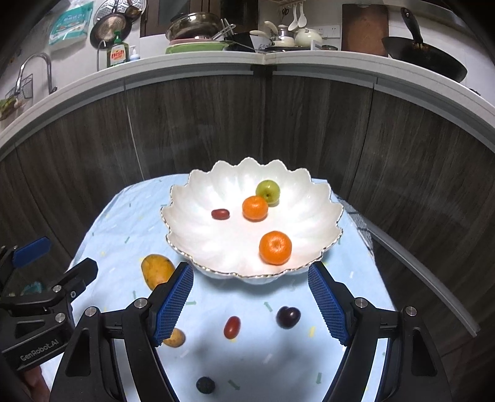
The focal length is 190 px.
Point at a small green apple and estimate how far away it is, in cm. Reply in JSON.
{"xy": [267, 189], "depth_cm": 34.9}
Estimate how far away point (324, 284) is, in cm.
8.8
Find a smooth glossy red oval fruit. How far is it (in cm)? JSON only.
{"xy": [232, 327], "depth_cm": 19.0}
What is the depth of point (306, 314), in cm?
20.9
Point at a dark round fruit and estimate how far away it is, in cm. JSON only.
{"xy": [287, 316], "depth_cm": 19.1}
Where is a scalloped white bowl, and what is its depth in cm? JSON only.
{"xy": [222, 249], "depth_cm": 28.9}
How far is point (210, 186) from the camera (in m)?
0.374
